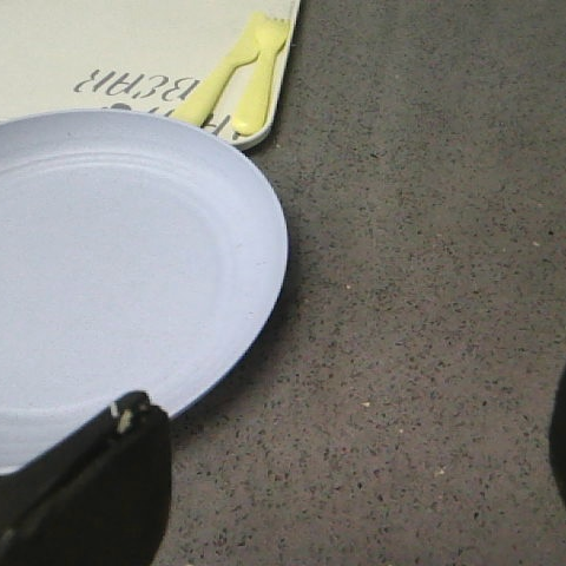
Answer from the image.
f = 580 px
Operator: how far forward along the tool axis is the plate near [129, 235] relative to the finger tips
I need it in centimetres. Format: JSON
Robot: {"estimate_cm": 22.5}
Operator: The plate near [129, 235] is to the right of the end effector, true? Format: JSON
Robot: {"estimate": false}
